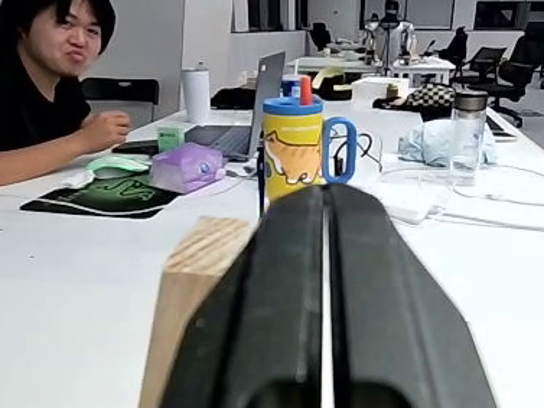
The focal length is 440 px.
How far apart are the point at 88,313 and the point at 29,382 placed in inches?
4.01

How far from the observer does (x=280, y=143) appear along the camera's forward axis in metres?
0.570

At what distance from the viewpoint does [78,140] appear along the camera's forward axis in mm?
962

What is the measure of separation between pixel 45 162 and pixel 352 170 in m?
0.655

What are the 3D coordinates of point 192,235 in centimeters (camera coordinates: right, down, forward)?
(-2.6, 1.0, 15.1)

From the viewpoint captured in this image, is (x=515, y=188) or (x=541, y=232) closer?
(x=541, y=232)

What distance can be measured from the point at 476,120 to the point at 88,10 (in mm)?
869

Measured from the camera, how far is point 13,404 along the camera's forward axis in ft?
1.287

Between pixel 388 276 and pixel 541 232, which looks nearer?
pixel 388 276

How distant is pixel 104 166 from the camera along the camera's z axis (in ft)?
3.045

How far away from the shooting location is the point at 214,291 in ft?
0.232

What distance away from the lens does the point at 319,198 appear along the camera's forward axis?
8.5cm

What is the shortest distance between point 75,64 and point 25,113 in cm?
15.1

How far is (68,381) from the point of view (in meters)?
0.413

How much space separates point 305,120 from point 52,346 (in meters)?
0.370

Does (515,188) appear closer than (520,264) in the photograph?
No

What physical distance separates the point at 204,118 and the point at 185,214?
70.3 centimetres

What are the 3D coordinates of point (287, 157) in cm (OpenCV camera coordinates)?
(2.1, -6.1, 57.3)

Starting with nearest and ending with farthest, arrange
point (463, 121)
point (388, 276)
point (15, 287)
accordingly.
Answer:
point (388, 276) → point (15, 287) → point (463, 121)

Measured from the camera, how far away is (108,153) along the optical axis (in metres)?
1.103

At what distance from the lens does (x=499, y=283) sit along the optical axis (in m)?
0.528

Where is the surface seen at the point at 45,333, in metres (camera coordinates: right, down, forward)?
(-0.231, 0.132, 0.479)

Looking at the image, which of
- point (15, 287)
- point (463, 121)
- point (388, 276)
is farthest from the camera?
point (463, 121)
